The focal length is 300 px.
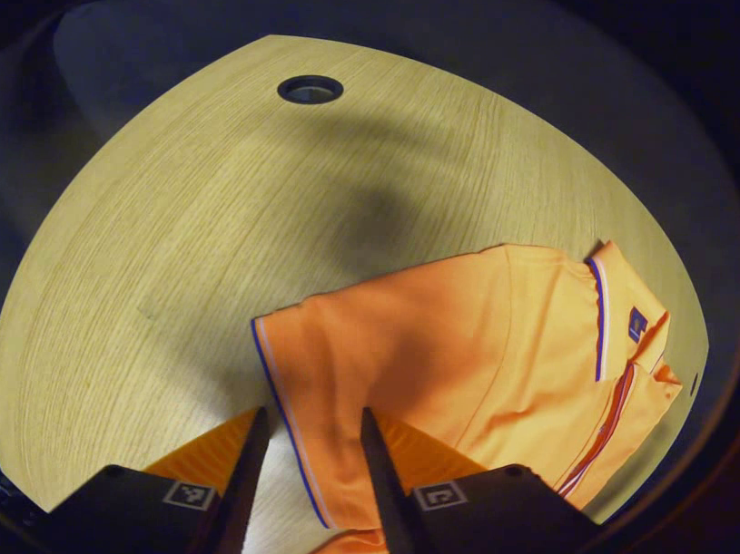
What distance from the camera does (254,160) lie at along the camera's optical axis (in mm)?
174

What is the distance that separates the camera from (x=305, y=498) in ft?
0.391

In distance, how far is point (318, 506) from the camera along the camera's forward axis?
0.377 ft

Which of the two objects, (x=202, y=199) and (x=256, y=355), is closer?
(x=256, y=355)

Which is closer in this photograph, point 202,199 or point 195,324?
point 195,324

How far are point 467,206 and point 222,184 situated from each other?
164 millimetres

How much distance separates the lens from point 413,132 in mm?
201

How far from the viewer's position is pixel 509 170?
0.204 m

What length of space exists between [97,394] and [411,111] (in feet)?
1.119

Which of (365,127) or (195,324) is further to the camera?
(365,127)

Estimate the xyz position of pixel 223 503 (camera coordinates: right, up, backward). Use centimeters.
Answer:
(-3.9, -7.8, -5.3)

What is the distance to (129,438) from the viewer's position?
0.106 meters

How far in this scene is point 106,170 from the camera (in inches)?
6.08

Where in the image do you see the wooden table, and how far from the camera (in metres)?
(169, 260), 0.145 metres

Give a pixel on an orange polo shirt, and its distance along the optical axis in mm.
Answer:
[458,351], 155 mm

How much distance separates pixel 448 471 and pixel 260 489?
11.5cm

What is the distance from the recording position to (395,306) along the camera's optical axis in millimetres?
156

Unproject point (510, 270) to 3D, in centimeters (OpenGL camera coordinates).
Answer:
(9.2, 0.6, -17.4)

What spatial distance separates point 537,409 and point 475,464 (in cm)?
9.9
